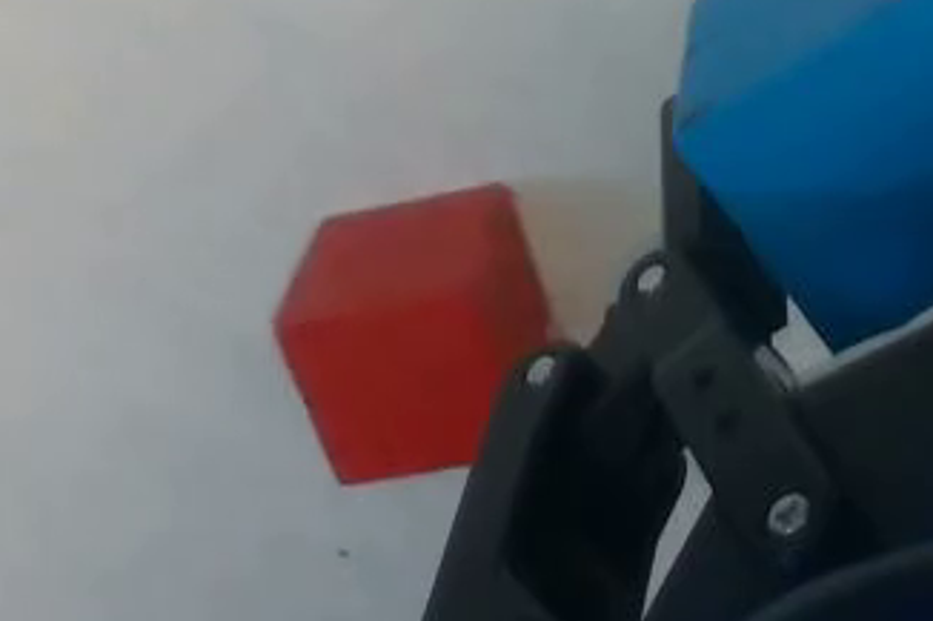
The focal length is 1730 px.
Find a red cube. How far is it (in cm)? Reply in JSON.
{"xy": [416, 304], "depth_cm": 38.4}
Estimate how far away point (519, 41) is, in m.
0.40
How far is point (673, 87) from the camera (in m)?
0.41
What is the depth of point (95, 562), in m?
0.50
